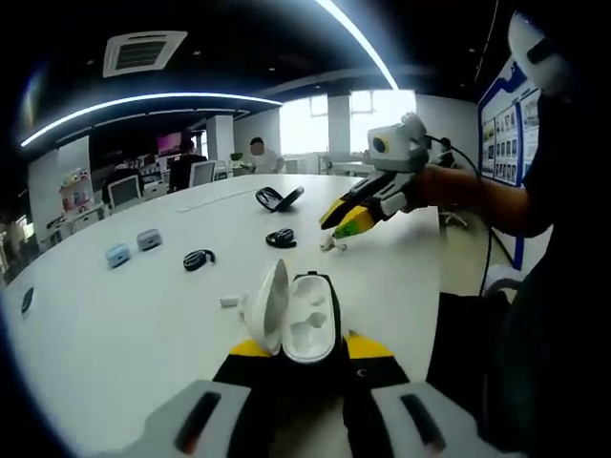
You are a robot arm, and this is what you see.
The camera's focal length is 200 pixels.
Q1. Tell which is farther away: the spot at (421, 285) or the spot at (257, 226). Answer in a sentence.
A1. Between the spot at (421, 285) and the spot at (257, 226), the more distant from the lens is the spot at (257, 226).

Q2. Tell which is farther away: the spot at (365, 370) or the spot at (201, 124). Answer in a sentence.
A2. Between the spot at (365, 370) and the spot at (201, 124), the more distant from the lens is the spot at (201, 124).

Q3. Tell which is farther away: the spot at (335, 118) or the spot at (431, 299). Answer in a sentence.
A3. Between the spot at (335, 118) and the spot at (431, 299), the more distant from the lens is the spot at (335, 118).

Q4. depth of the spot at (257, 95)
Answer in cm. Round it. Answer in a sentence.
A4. The camera is separated from the spot at (257, 95) by 408 cm.

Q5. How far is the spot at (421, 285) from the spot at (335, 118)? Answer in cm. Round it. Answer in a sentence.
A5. In the real scene, the spot at (421, 285) and the spot at (335, 118) are separated by 516 cm, point to point.

